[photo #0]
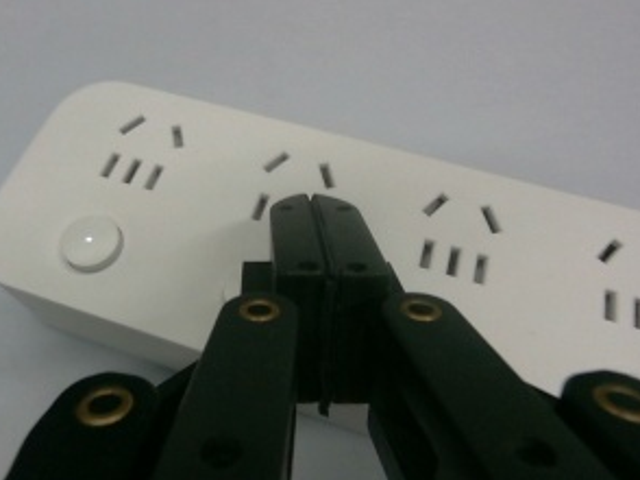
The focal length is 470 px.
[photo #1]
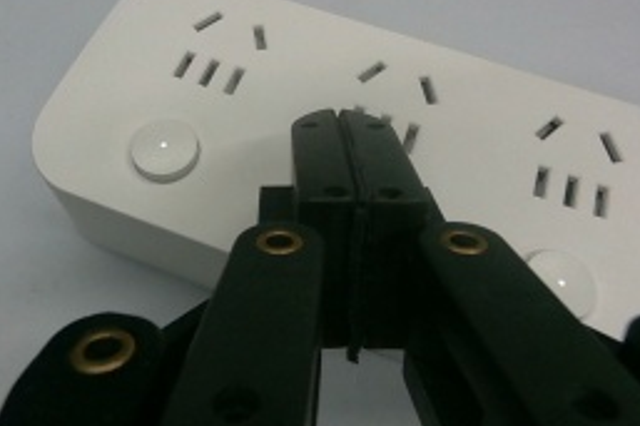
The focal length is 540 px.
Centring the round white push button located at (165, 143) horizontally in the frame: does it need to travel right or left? right
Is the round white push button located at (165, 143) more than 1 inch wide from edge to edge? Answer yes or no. no
